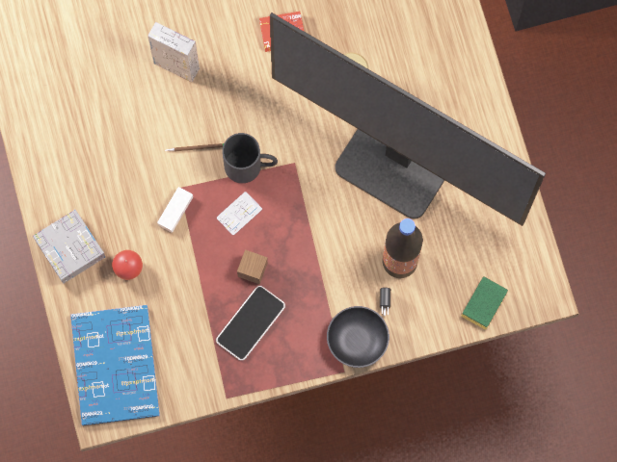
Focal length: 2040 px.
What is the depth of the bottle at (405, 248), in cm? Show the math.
True span ≈ 7.3 cm
Opposite edges: (384, 244), (419, 252)
Span in pixels = √((419 − 384)² + (252 − 244)²) = 36 px
Depth = focal length × true span / span in pixels = 2040 × 7.3 / 36 = 413.7 cm
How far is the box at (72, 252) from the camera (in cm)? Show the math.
True span ≈ 12.3 cm
Opposite edges: (54, 222), (84, 270)
Span in pixels = √((84 − 54)² + (270 − 222)²) = 57 px
Depth = focal length × true span / span in pixels = 2040 × 12.3 / 57 = 440.2 cm
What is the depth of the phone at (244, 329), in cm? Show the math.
True span ≈ 15.1 cm
Opposite edges: (228, 351), (272, 294)
Span in pixels = √((272 − 228)² + (351 − 294)²) = 72 px
Depth = focal length × true span / span in pixels = 2040 × 15.1 / 72 = 427.8 cm
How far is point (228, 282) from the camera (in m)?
4.32
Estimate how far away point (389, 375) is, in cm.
509.1
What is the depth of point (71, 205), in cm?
436.6
